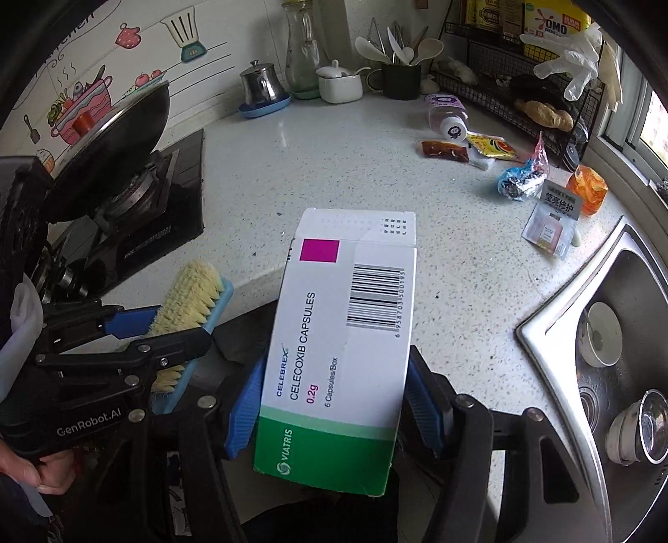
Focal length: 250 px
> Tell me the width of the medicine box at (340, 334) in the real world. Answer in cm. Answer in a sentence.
Width-wise, the medicine box at (340, 334) comes in at 6cm.
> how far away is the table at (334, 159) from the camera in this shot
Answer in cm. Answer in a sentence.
The estimated depth of the table at (334, 159) from the camera is 32cm.
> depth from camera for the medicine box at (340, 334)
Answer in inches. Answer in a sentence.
The medicine box at (340, 334) sits 4in from the camera.
